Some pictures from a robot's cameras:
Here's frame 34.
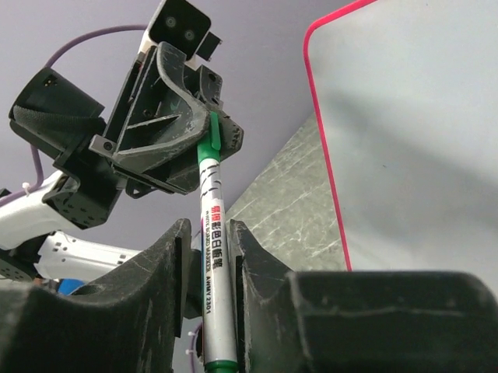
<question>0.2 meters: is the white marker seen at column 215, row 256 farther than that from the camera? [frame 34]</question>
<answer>Nope</answer>
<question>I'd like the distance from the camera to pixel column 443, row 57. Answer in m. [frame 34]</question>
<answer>Pixel column 443, row 57 sits about 0.207 meters away.</answer>
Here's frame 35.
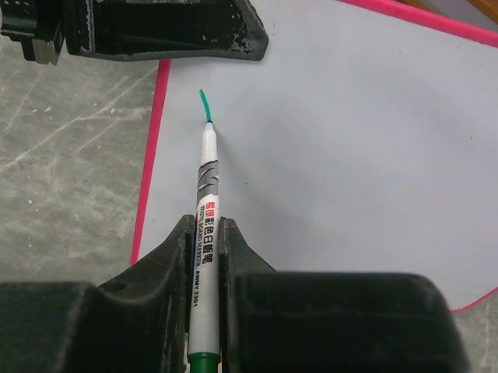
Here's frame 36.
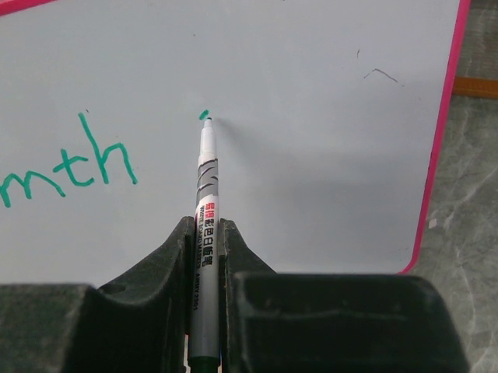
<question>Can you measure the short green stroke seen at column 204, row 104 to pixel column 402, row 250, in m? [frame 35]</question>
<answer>~0.247 meters</answer>
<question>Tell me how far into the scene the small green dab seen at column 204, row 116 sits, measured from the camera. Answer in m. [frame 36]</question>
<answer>I'd say 0.194 meters.</answer>
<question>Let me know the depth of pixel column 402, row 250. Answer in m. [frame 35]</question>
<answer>Roughly 0.334 meters from the viewpoint.</answer>
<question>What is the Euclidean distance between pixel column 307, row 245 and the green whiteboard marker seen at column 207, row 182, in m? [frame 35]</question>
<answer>Roughly 0.177 meters.</answer>
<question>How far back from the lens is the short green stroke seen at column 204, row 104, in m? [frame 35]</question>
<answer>Maybe 0.196 meters.</answer>
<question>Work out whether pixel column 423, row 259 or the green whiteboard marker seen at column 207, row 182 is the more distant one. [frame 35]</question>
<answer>Pixel column 423, row 259 is further away.</answer>
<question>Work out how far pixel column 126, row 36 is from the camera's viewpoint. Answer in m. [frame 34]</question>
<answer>The camera is 0.621 meters from pixel column 126, row 36.</answer>
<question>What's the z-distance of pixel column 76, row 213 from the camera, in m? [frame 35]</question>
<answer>Depth: 0.342 meters.</answer>
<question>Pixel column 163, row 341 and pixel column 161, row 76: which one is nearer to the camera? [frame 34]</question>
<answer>Pixel column 163, row 341 sits closer.</answer>
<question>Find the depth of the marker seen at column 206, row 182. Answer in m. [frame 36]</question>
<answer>The depth is 0.151 meters.</answer>
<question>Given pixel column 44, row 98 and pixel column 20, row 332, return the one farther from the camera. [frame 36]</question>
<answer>I'd go with pixel column 44, row 98.</answer>
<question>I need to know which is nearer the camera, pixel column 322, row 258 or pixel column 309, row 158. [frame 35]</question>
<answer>Pixel column 309, row 158 is in front.</answer>
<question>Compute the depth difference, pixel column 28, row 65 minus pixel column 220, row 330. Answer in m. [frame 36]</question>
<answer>About 0.060 meters further away.</answer>
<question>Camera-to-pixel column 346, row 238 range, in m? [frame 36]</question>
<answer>Pixel column 346, row 238 sits about 0.287 meters away.</answer>
